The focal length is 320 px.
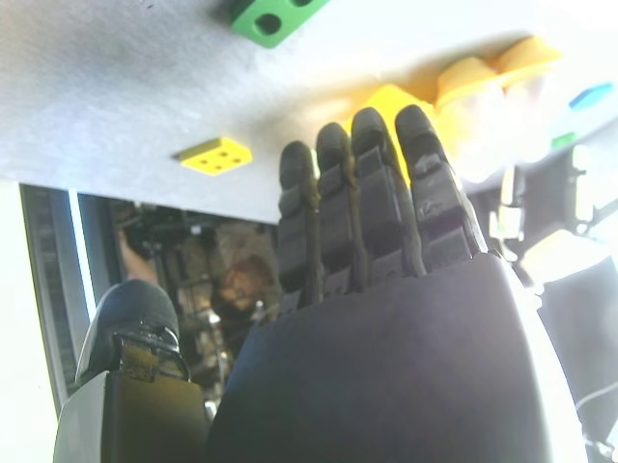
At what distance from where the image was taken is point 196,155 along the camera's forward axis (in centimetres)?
23.2

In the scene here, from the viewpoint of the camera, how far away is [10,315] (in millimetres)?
314

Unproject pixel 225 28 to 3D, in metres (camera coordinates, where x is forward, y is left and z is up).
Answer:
(0.138, 0.046, 0.096)

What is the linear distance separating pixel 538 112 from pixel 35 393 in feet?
1.702

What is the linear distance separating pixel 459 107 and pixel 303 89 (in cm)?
10.1

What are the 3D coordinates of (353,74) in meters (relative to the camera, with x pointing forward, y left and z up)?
(0.195, -0.014, 0.106)

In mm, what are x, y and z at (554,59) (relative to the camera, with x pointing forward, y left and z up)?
(192, -137, 115)

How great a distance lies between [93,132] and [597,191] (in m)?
0.656

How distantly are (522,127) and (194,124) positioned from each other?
22.1 cm

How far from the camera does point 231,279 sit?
1.270 metres

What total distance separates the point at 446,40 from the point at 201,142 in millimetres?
171

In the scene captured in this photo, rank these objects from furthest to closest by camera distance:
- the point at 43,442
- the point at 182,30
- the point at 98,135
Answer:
1. the point at 43,442
2. the point at 98,135
3. the point at 182,30

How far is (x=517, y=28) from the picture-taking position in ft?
0.632

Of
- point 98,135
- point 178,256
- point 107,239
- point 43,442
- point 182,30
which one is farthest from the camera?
point 178,256

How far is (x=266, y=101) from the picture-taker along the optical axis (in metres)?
0.199

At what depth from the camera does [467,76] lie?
0.203 m

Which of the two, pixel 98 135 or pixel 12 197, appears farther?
pixel 12 197

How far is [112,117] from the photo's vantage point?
17.3cm

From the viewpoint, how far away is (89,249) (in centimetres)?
40.3

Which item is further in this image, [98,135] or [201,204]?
[201,204]

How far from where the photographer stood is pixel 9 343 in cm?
31.0

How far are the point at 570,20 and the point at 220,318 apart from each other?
1.293 meters

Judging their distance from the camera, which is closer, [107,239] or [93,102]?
[93,102]
